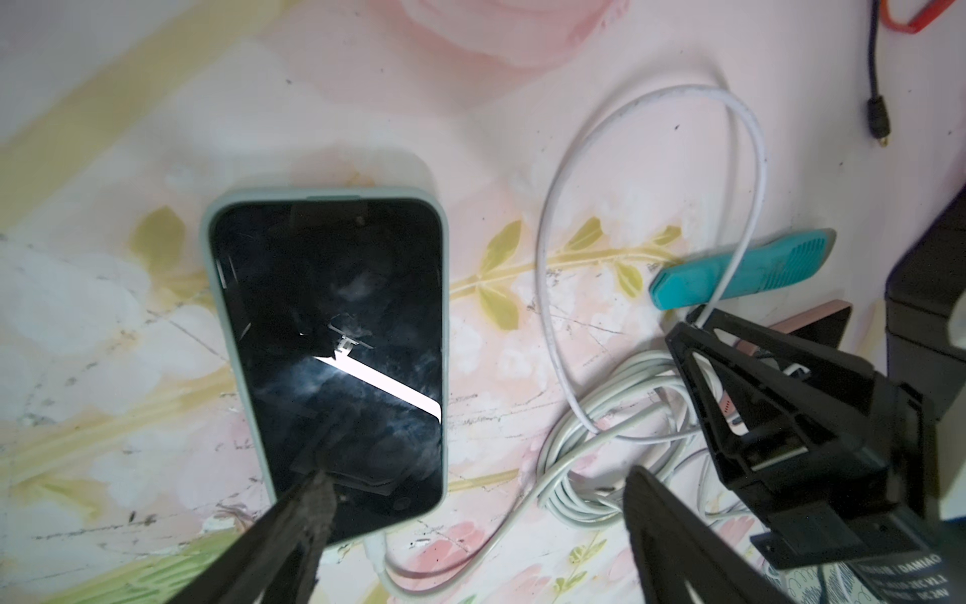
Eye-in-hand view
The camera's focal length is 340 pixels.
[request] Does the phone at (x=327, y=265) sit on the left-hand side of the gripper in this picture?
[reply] yes
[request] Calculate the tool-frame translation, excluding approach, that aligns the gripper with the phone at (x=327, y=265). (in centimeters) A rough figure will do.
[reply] left: 5 and up: 5
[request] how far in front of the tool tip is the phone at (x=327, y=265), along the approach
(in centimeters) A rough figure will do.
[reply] 4
